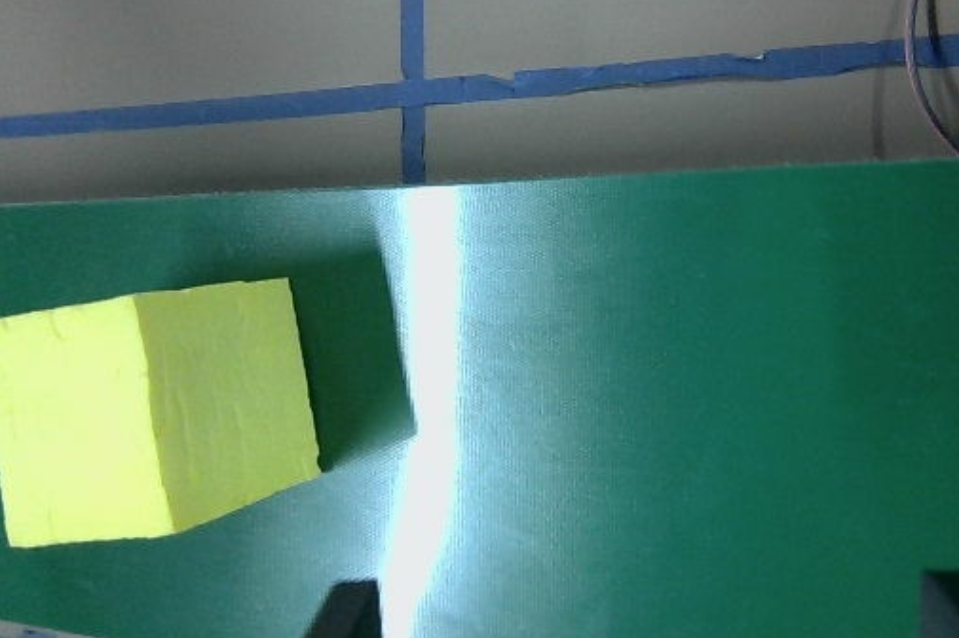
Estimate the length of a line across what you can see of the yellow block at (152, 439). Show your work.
Actual span ≈ 6.2 cm
Opposite edges: (126, 296), (170, 533)
Apparent span = sqrt((170 - 126)^2 + (533 - 296)^2) = 241 px
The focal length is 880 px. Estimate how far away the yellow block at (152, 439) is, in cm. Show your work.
Depth = focal length * actual span / apparent span = 880 * 6.2 / 241 = 22.6 cm
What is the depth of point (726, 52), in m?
0.30
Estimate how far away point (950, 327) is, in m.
0.21
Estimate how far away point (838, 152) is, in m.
0.29
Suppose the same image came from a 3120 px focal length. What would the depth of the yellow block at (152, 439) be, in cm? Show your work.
Depth = focal length * actual span / apparent span = 3120 * 6.2 / 241 = 80.3 cm
